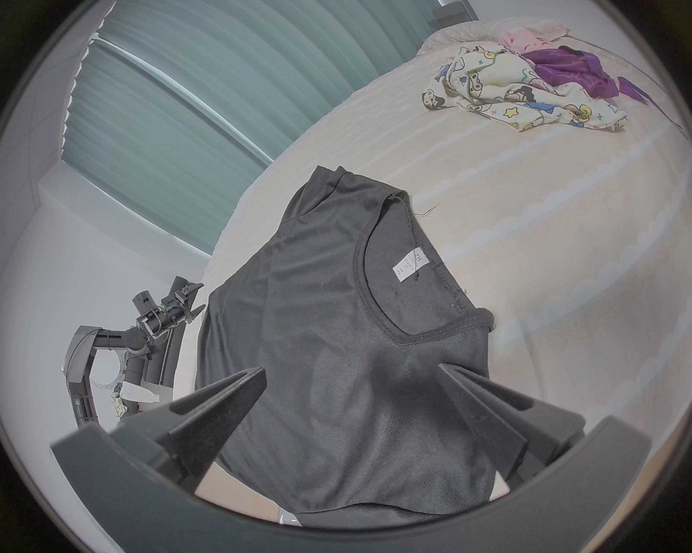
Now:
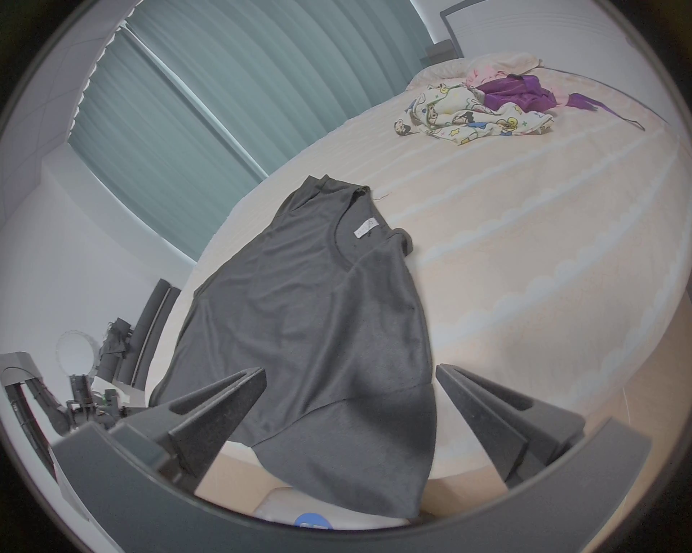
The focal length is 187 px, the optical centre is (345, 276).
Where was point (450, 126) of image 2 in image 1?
[503, 103]
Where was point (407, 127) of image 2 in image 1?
[439, 100]
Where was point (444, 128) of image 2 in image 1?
[494, 105]
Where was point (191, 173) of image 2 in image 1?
[192, 168]
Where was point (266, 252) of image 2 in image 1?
[276, 274]
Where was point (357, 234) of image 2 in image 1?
[398, 275]
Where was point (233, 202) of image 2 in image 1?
[239, 191]
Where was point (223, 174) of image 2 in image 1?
[225, 165]
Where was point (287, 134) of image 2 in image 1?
[288, 113]
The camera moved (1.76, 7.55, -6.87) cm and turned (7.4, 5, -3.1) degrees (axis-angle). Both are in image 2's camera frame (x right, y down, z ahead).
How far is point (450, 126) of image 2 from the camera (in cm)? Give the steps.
Same point in image 1: (503, 103)
Lens distortion: too large to triangulate
Depth ≈ 26.2 cm
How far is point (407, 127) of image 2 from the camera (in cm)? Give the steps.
Same point in image 1: (439, 100)
Lens distortion: too large to triangulate
Depth ≈ 35.1 cm
